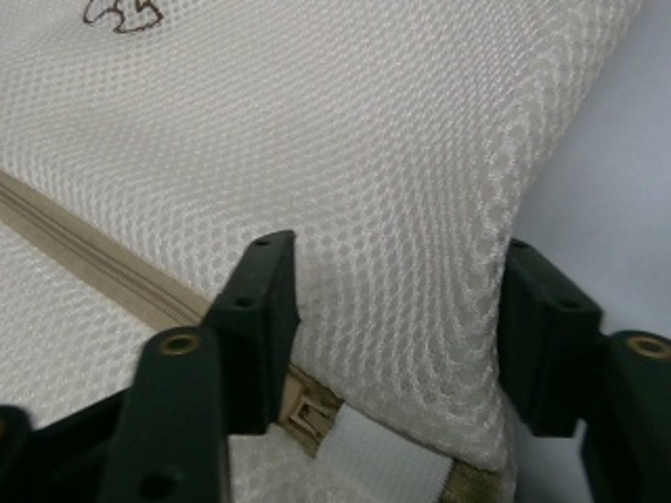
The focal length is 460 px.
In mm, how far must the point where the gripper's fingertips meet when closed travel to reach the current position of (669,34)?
141

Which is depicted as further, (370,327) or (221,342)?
(370,327)

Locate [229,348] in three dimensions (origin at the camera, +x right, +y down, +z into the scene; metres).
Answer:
(-0.016, 0.015, 0.071)

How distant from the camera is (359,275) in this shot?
0.122m

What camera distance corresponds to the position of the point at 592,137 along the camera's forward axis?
152 mm

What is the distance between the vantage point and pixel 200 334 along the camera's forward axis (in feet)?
0.223

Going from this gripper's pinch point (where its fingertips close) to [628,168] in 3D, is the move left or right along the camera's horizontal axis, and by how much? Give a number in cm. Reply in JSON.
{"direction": "right", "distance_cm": 8.4}

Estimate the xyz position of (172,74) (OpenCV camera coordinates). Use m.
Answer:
(-0.071, -0.078, 0.201)

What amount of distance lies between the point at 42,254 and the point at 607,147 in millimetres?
206

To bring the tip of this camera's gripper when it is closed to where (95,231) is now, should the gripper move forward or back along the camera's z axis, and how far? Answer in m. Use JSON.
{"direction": "forward", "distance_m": 0.057}

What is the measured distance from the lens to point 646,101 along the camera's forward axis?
0.495 ft

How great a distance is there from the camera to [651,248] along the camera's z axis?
136mm

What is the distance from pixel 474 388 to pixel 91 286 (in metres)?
0.138

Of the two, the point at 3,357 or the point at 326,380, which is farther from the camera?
the point at 3,357

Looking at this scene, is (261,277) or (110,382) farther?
(110,382)

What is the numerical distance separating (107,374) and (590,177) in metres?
0.164

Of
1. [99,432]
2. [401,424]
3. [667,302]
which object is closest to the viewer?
[99,432]

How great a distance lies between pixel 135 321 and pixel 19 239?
7.1 centimetres

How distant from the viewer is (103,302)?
15.8 cm

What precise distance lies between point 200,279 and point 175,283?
0.033 feet

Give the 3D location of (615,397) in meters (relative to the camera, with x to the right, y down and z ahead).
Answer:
(0.041, 0.021, 0.065)

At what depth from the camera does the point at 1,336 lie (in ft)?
0.542

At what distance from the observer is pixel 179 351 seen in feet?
0.218

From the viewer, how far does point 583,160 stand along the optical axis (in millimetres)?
150

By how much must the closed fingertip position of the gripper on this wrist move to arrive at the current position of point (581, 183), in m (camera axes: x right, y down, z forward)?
(0.070, -0.031, 0.036)

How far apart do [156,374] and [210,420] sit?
12 mm

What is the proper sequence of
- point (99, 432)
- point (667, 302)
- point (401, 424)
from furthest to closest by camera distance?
point (667, 302)
point (401, 424)
point (99, 432)
